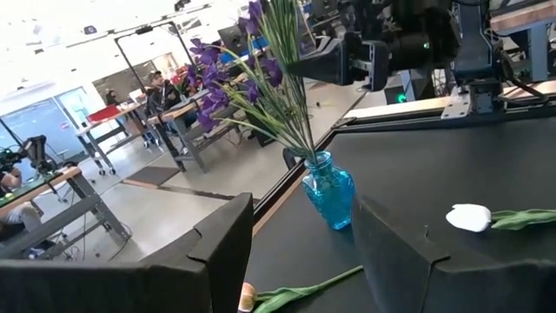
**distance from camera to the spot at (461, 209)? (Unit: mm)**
approximately 381 mm

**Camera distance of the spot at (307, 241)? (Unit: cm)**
approximately 50.4 cm

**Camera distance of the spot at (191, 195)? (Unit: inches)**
approximately 140.3 in

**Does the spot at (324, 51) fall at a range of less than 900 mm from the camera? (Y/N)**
Y

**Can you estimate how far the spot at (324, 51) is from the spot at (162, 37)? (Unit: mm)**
approximately 5224 mm

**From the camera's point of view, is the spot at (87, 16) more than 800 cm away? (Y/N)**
N

